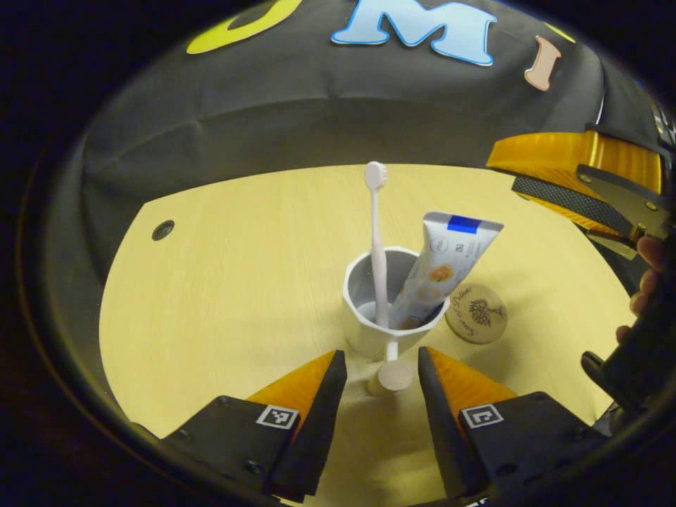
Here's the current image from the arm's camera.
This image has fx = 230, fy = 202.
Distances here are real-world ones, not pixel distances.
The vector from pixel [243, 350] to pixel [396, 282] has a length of 7.7 inches.
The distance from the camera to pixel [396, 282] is 8.4 inches.
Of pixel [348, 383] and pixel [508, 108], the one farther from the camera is pixel [508, 108].
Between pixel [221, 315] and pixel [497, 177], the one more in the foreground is pixel [221, 315].
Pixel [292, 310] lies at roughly 10.3 inches from the camera.
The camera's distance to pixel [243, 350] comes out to 8.8 inches.
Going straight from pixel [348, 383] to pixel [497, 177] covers 28.2 inches.
